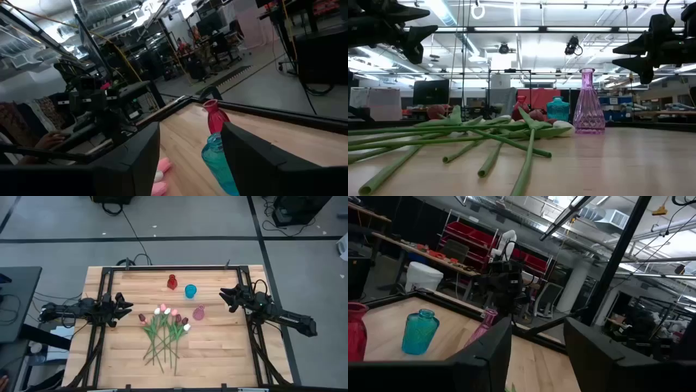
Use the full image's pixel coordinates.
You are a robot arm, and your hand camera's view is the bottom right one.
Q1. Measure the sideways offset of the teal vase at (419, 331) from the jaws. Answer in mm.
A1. left 245 millimeters

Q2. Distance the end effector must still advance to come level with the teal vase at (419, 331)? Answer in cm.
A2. approx. 24.4 centimeters

